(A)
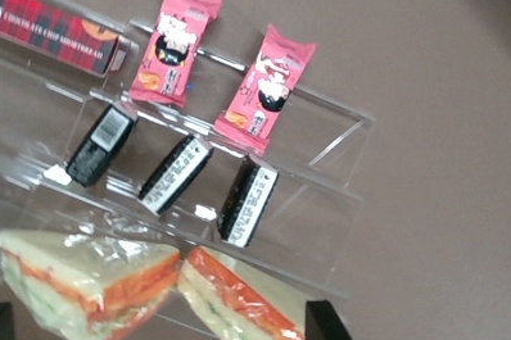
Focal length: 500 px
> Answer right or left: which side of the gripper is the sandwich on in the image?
Left.
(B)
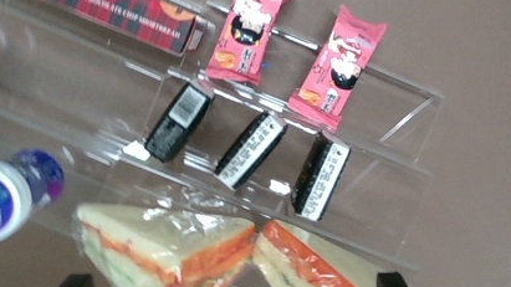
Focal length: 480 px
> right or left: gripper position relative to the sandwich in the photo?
Right.
